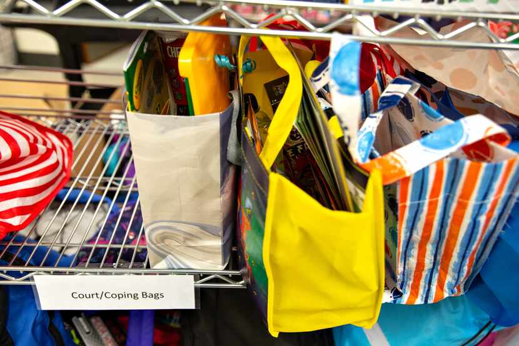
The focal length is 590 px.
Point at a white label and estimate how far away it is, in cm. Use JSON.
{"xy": [115, 292], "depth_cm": 67.2}
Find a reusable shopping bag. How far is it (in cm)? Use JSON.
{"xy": [305, 231], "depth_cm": 52.1}
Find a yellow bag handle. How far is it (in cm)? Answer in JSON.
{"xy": [286, 101], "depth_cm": 56.1}
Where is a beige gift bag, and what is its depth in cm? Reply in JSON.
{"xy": [186, 186], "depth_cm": 60.9}
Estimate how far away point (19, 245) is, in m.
0.750
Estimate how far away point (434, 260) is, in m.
0.576
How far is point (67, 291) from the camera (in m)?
0.668
